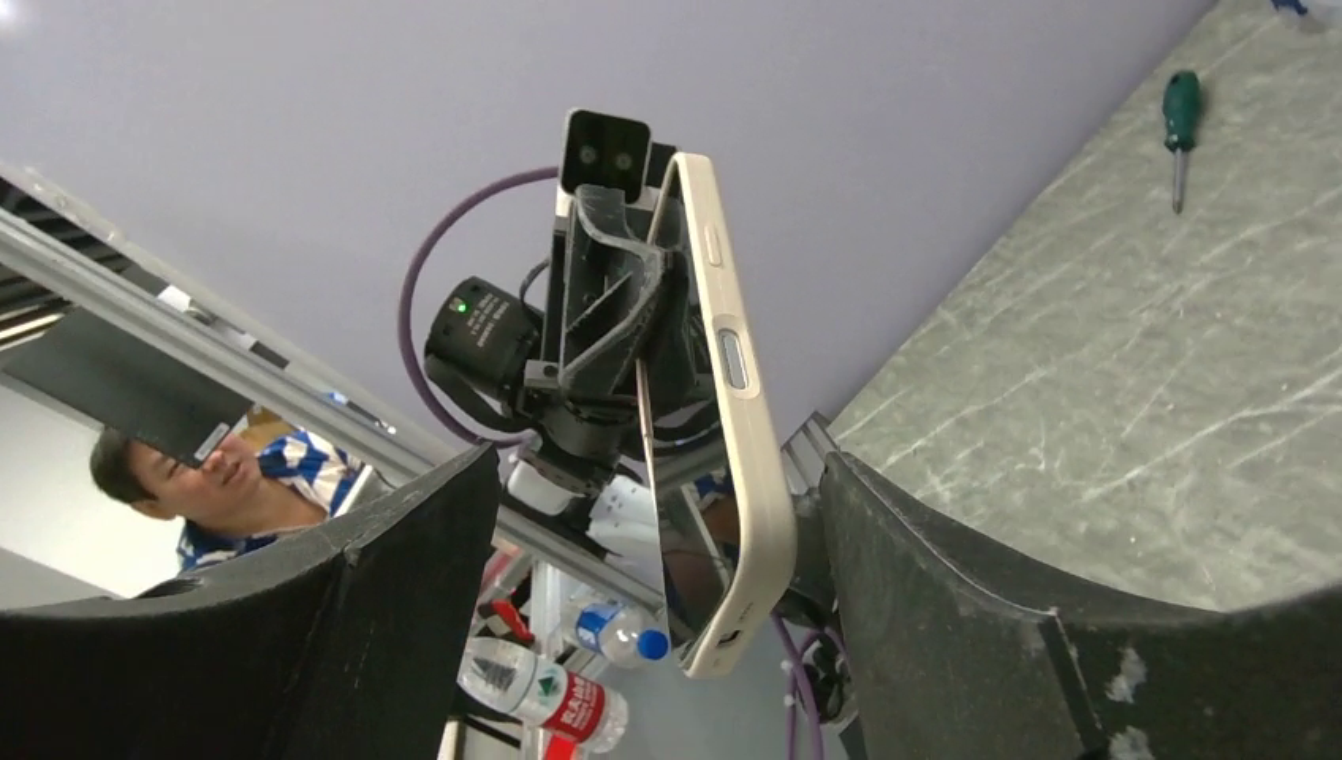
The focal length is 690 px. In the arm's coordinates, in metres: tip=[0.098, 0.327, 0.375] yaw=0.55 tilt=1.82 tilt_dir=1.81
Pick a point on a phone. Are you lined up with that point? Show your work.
Phone: at (724, 592)
Spot straight below the gripper: (706, 497)
Offset right in the picture ≈ -0.007 m (measured parallel to the ground, though from here the point appears right of the landing spot)
Offset up in the picture ≈ -0.017 m
Picture right, in the arm's axes = (cos(yaw), sin(yaw)) = (cos(0.55), sin(0.55)) = (0.853, 0.523)
Picture up, in the arm's axes = (-sin(yaw), cos(yaw)) = (-0.523, 0.853)
Move = offset right · picture right + offset up · picture up = -0.007 · (0.853, 0.523) + (-0.017) · (-0.523, 0.853) = (0.003, -0.018) m
New position = tip + move = (0.098, 0.327) + (0.003, -0.018) = (0.101, 0.309) m
Distance to move = √(0.003² + (-0.018)²) = 0.018 m
Lined up (within 0.02 m)? 0.018 < 0.02, so yes
